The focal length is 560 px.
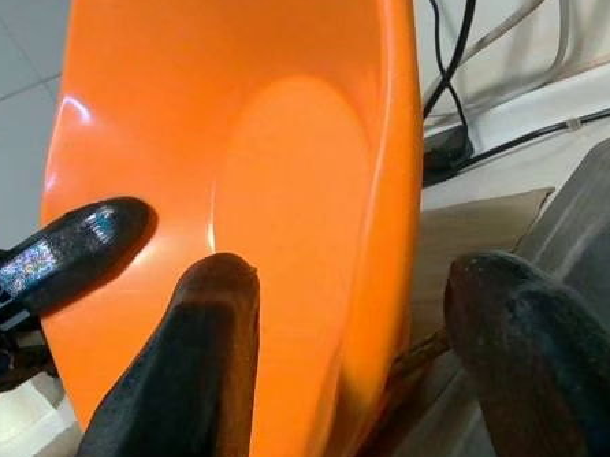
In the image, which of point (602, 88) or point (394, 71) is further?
point (602, 88)

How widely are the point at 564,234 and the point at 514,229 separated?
41 mm

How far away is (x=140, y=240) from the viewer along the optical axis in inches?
9.21

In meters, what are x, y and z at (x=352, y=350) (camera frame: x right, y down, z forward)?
(0.008, 0.020, 0.091)

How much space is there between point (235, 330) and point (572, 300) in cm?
4.7

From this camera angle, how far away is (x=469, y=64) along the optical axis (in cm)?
51.1

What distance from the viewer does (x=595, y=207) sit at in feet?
1.059

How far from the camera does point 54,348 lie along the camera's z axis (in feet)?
0.755

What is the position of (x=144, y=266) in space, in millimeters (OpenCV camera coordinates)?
(-69, 16, 235)

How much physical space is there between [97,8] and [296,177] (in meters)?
0.107

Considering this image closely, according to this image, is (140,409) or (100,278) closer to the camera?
(140,409)

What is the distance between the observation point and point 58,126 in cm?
23.7

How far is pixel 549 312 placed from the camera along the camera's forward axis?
7.1cm

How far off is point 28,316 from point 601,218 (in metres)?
0.302

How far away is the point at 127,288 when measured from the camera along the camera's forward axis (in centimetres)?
23.5

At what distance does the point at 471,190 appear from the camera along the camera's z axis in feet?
1.493

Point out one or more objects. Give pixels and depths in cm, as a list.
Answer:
- bowl (286, 181): 20.2 cm

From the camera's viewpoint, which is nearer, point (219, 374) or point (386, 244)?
point (219, 374)
